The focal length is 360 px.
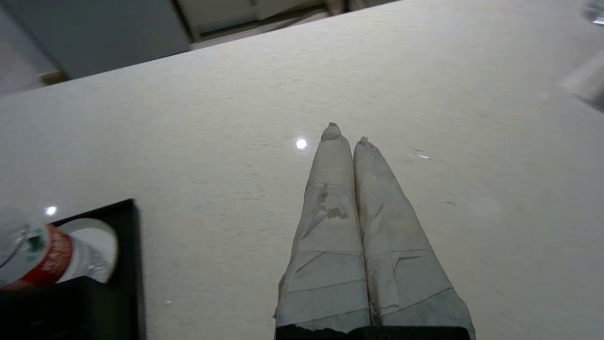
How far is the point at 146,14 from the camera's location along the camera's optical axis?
1.681m

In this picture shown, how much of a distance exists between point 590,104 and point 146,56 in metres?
1.850

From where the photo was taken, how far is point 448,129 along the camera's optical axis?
1.489 ft

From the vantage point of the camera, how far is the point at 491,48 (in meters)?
0.522

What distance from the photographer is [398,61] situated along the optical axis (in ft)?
1.742

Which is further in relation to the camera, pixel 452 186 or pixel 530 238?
pixel 452 186

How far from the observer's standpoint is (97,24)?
5.453 ft

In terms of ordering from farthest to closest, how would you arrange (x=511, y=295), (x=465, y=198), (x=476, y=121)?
1. (x=476, y=121)
2. (x=465, y=198)
3. (x=511, y=295)

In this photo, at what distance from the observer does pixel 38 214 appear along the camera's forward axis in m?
0.458

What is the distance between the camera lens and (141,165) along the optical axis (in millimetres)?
482

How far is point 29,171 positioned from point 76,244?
20.4 cm

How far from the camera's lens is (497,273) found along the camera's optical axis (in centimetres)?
35.3

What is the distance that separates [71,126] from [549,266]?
24.94 inches

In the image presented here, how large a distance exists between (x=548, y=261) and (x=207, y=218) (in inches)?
14.68

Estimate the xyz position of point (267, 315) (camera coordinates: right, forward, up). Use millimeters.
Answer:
(-35, 362, -146)

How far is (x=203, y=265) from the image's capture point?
399 mm

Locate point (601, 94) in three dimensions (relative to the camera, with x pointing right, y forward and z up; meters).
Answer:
(0.396, 0.452, 0.100)

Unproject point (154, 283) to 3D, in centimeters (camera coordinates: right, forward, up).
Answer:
(-15.9, 39.4, -12.3)

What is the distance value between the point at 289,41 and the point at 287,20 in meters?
1.401

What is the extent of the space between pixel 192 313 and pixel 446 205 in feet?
0.973

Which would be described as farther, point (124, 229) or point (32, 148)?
point (32, 148)

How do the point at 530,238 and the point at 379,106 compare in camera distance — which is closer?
the point at 530,238

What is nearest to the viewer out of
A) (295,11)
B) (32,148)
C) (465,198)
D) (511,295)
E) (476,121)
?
(511,295)
